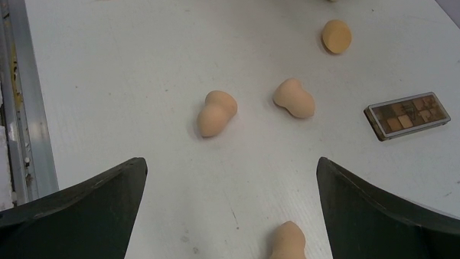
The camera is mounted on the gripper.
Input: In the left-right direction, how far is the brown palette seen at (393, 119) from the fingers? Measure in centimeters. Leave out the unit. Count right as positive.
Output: 21.6
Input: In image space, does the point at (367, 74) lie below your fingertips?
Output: no
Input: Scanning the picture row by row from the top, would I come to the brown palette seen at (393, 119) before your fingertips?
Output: yes
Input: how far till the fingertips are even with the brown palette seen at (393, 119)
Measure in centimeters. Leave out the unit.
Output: 20.0
